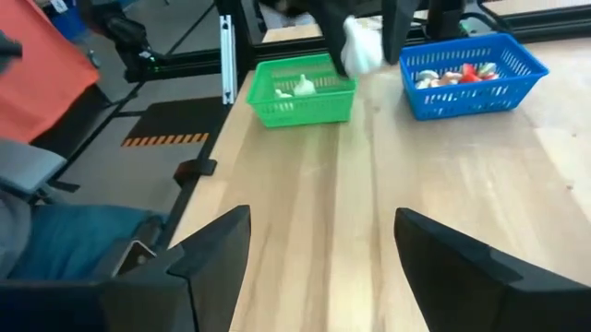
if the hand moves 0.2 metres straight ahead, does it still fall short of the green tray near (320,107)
yes
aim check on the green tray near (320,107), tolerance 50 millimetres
yes
